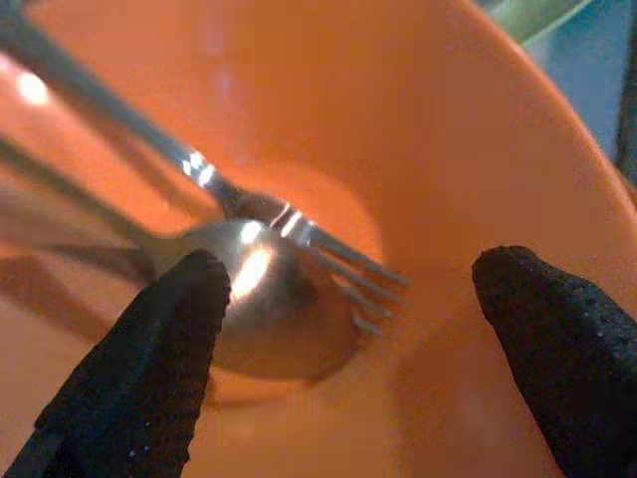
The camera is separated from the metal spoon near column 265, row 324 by 113 millimeters.
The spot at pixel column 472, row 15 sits 107 millimeters from the camera.
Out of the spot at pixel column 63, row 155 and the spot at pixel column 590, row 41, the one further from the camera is the spot at pixel column 590, row 41.
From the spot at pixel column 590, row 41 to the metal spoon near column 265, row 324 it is 205 millimeters.
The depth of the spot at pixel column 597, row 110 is 172 millimeters.
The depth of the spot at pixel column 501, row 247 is 93 millimeters.
